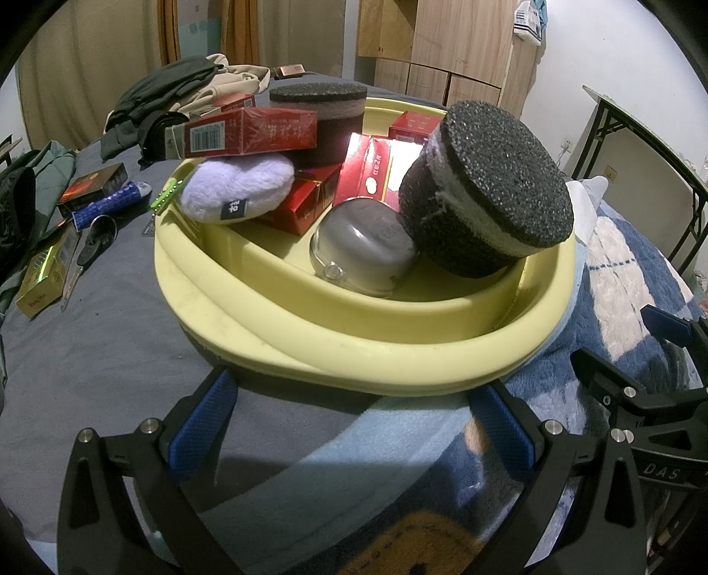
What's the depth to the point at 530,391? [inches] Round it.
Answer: 4 inches.
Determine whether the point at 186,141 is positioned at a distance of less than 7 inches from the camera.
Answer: Yep.
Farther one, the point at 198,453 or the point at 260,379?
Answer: The point at 260,379.
